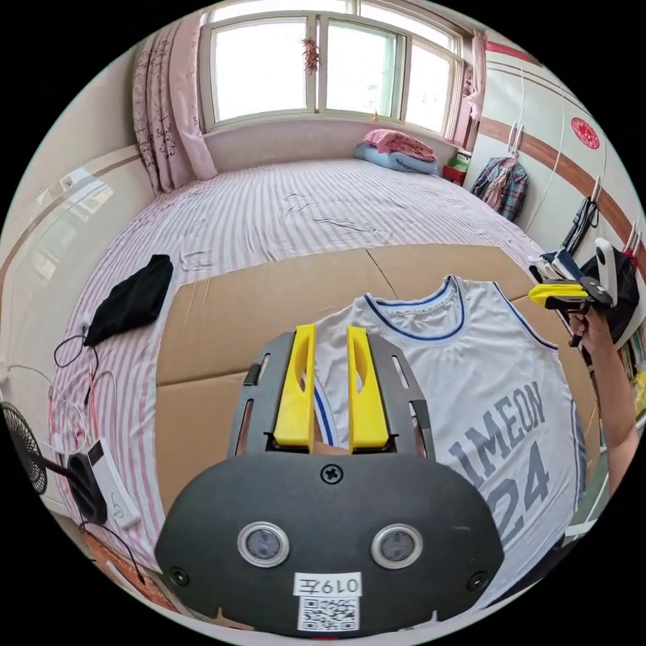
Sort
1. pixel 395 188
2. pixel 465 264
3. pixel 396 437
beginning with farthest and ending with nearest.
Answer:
pixel 395 188 > pixel 465 264 > pixel 396 437

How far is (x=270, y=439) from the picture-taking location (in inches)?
2.41

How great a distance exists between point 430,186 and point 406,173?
0.840 ft

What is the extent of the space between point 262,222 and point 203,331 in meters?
0.418

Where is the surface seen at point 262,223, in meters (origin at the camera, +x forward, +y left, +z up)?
(0.529, 0.200, 0.334)

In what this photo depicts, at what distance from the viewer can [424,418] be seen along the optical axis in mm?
67

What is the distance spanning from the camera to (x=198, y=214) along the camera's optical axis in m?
0.600

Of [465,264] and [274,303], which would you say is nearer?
[274,303]

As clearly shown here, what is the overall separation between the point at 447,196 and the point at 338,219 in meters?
0.864

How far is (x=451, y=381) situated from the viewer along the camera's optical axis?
238mm

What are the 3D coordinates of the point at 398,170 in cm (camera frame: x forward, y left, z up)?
(104.1, -53.4, 115.3)

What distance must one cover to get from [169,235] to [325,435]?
835 mm

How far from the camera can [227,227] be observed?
1.709 ft

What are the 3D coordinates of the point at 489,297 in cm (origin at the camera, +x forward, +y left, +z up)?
(33.3, -37.7, 7.0)

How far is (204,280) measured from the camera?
1.197ft

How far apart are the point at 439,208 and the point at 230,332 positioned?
3.194 ft

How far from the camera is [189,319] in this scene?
12.17 inches

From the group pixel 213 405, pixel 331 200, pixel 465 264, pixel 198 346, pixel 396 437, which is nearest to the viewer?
pixel 396 437

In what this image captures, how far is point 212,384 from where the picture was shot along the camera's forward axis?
0.805 ft

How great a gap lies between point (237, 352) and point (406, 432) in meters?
0.270

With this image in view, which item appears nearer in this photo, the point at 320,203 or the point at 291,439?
the point at 291,439

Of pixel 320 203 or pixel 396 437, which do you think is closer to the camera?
pixel 396 437

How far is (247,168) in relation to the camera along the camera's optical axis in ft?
3.438
